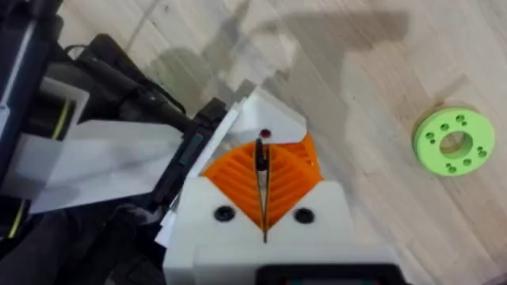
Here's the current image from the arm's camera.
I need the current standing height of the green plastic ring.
2.2 cm
